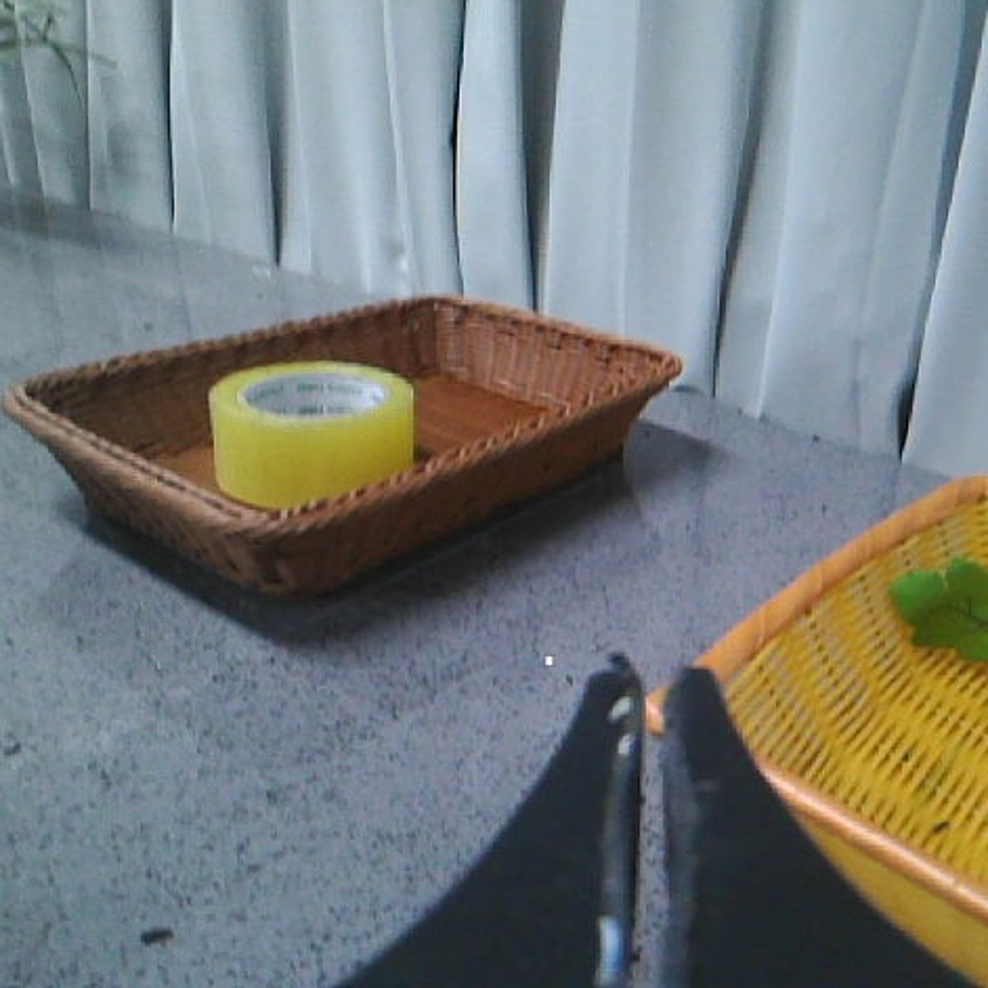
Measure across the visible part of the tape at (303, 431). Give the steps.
Actual size ≈ 10.5 cm
Edges: (214, 441), (413, 423)
Size in pixels = √((413 - 214)² + (441 - 423)²) = 200 px
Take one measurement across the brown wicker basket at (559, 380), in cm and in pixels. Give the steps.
Actual size ≈ 33.3 cm
Edges: (86, 502), (670, 381)
Size in pixels = √((670 - 86)² + (502 - 381)²) = 596 px
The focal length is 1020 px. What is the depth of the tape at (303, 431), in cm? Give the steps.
Distance from the camera = focal length × actual size / size in pixels = 1020 × 10.5 / 200 = 53.5 cm
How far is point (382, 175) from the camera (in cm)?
95.6
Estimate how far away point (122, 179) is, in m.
1.220
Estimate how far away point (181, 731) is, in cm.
41.1
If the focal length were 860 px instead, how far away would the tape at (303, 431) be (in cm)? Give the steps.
Distance from the camera = focal length × actual size / size in pixels = 860 × 10.5 / 200 = 45.1 cm
